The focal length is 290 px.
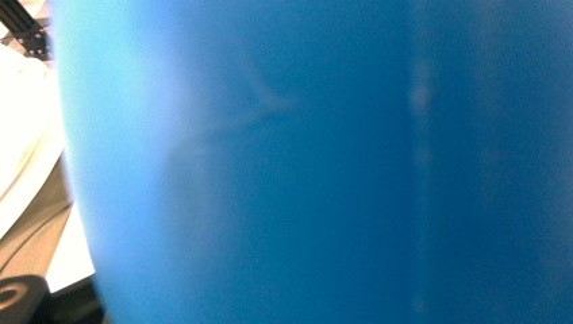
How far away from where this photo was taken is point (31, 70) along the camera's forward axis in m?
0.359

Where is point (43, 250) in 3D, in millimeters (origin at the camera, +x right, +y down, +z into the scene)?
(-239, 88, 288)

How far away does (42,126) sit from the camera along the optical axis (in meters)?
0.334

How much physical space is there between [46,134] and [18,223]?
101mm

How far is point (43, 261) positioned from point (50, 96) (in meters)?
0.195

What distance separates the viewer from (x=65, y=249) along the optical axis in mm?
180

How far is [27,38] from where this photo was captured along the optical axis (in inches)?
51.29

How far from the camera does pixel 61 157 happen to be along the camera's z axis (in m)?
0.349

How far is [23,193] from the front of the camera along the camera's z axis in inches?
11.87

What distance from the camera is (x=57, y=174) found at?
1.122ft

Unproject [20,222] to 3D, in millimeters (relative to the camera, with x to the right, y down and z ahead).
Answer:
(-271, 62, 299)

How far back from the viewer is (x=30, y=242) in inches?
11.44

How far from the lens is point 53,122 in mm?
342

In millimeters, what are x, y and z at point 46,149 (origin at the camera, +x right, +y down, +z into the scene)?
(-270, -14, 329)
